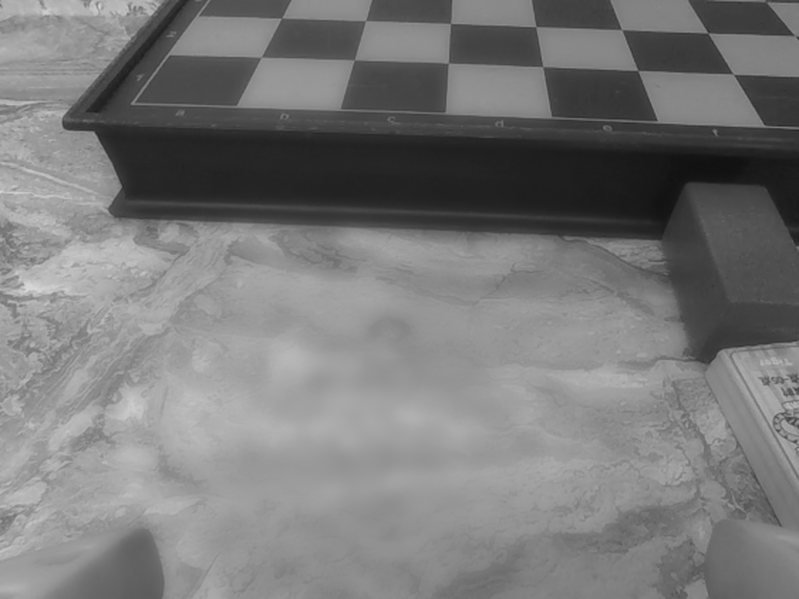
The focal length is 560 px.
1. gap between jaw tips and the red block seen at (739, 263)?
14.2 cm
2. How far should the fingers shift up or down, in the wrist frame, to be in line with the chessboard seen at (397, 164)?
4.3 cm up
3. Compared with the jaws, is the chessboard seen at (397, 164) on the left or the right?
left
